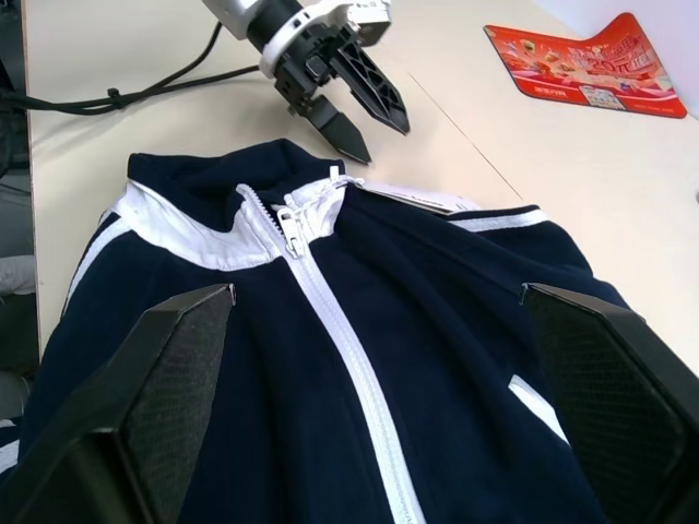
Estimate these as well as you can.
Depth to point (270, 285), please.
10.1 inches

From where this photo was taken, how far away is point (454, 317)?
10.0 inches

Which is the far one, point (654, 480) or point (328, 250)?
Point (328, 250)

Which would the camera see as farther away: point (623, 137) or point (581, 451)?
Point (623, 137)

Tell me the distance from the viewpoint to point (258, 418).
7.9 inches

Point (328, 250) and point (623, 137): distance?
17.5 inches

